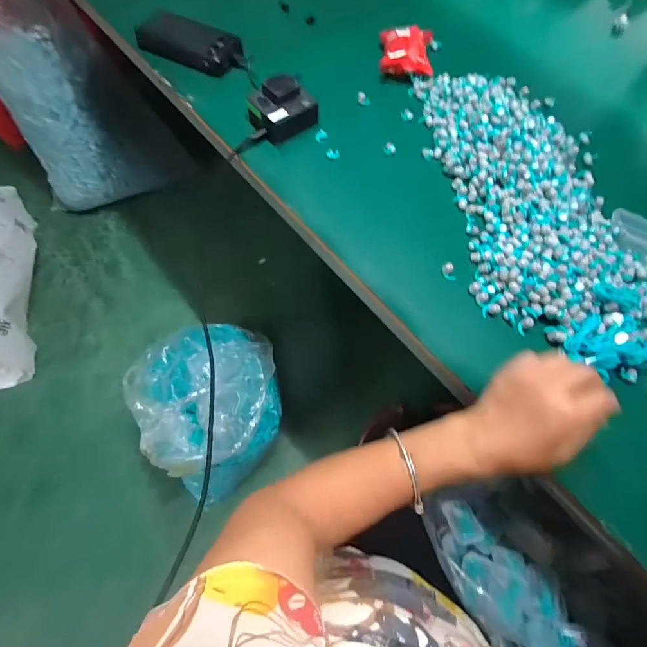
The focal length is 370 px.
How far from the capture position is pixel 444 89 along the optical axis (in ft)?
1.751

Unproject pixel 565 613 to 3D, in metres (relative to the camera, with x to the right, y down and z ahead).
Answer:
(0.300, 0.358, 0.452)

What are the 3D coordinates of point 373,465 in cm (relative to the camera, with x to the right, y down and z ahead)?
(4.4, 12.3, 31.6)

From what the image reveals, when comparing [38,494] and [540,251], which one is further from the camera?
[38,494]

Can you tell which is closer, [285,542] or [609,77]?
[285,542]

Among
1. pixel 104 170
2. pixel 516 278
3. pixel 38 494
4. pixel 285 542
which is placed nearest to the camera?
pixel 285 542

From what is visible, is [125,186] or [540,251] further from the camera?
[125,186]

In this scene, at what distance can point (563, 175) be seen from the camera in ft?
1.510

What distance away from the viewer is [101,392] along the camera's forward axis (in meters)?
1.067

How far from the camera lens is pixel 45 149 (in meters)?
1.136

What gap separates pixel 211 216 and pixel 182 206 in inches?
4.41

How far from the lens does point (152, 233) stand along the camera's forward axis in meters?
1.366

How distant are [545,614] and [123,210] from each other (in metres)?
1.551

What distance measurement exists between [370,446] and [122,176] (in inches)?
51.24

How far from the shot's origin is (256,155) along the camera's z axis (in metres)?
0.482

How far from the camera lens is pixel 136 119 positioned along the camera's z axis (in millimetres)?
1177

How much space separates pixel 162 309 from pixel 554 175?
3.557 ft

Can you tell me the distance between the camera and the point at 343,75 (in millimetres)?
574

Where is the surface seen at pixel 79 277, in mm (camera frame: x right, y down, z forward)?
(-815, -154, 1231)

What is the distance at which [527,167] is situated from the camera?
0.444 metres

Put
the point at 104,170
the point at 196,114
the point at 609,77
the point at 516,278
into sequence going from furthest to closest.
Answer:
the point at 104,170, the point at 609,77, the point at 196,114, the point at 516,278

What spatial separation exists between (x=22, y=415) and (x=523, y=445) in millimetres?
1295

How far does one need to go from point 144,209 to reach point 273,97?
3.413ft
